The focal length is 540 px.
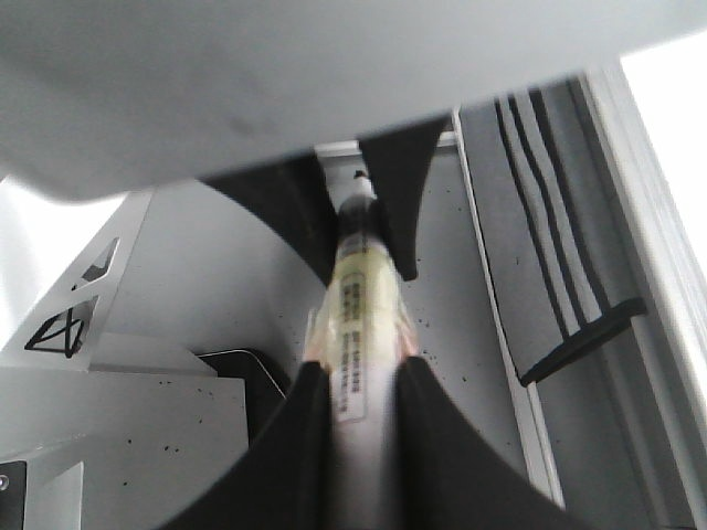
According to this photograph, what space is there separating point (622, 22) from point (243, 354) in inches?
36.67

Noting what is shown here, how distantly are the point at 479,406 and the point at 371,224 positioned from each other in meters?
0.954

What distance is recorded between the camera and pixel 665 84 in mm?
280

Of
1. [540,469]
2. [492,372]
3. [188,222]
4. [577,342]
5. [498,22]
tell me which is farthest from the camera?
[188,222]

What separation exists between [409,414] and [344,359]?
0.79 inches

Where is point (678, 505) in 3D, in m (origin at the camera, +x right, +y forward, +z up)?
(0.201, 0.341, -0.158)

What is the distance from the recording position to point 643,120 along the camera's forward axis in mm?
285

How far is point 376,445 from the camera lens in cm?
9.3

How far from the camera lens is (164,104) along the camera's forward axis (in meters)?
0.070

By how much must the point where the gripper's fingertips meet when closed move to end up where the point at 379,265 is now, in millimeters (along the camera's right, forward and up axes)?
(5, 16, 29)

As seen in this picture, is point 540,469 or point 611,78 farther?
point 540,469

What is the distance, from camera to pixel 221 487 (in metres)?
0.071

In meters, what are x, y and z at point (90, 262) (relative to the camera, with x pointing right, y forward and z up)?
(-0.215, 0.437, -0.007)

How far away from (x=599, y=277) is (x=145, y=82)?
39.2 centimetres

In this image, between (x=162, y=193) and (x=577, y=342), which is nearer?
(x=577, y=342)

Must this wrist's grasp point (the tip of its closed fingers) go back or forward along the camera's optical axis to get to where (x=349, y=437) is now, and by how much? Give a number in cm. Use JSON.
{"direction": "back", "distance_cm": 2.3}

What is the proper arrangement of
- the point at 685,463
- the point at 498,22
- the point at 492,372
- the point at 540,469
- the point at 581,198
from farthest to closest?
the point at 492,372 → the point at 540,469 → the point at 581,198 → the point at 685,463 → the point at 498,22

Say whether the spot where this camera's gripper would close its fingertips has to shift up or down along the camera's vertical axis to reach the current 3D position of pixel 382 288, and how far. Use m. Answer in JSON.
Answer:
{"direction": "up", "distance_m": 0.024}

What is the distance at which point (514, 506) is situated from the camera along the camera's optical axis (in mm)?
67

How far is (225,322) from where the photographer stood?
1.109 metres

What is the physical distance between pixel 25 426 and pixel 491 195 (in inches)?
20.19

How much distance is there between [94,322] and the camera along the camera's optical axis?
504 millimetres

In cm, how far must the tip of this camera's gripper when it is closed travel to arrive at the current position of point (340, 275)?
3.1

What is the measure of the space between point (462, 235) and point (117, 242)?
83.9 cm

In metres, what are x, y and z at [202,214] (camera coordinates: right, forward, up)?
(-0.348, 1.215, 0.087)

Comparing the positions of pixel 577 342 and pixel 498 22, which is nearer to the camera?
pixel 498 22

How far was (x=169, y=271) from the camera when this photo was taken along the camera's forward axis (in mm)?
1160
